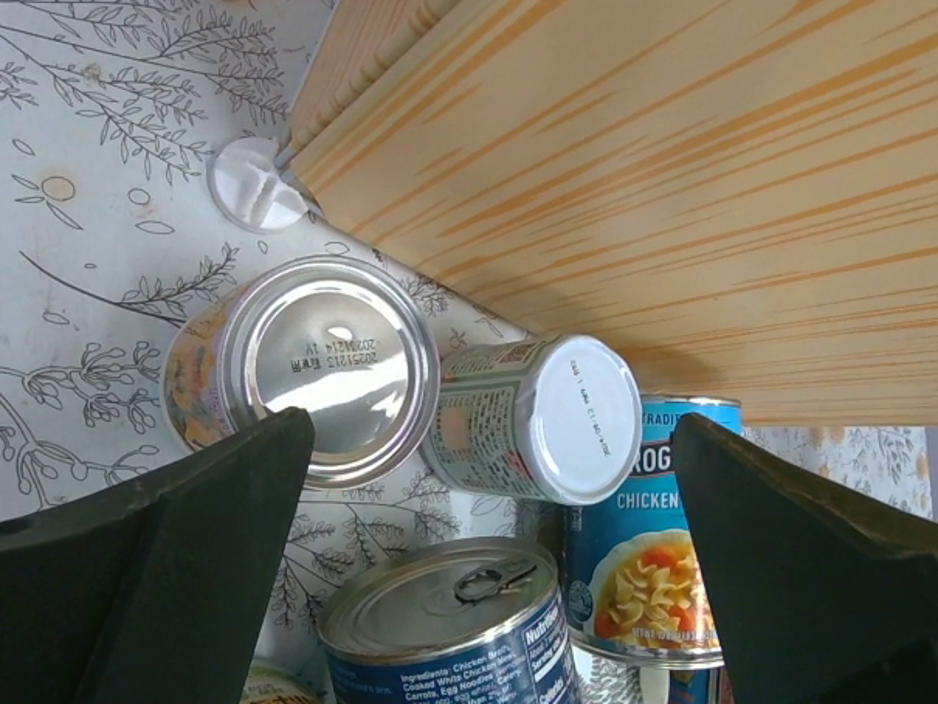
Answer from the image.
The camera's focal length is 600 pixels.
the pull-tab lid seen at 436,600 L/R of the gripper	left
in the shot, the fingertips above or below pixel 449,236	below
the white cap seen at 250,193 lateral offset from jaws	left by 8.5 centimeters
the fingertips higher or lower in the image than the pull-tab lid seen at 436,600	higher
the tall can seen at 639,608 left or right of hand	right
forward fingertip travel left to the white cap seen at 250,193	9.9 centimeters
